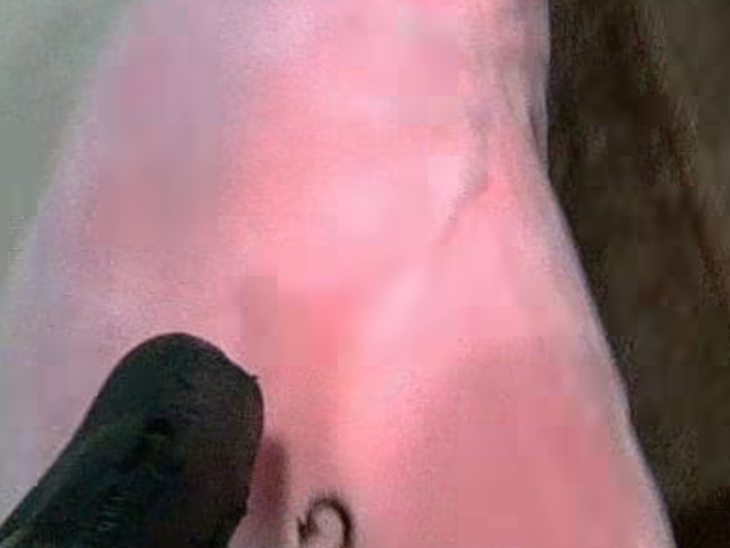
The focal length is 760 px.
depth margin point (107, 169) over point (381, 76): 4.2 centimeters
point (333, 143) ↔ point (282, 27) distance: 3.3 centimeters
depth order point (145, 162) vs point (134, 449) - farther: Point (145, 162)
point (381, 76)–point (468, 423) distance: 7.1 centimeters
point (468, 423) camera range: 10.4 centimeters
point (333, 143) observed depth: 14.4 centimeters
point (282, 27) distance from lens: 16.2 centimeters
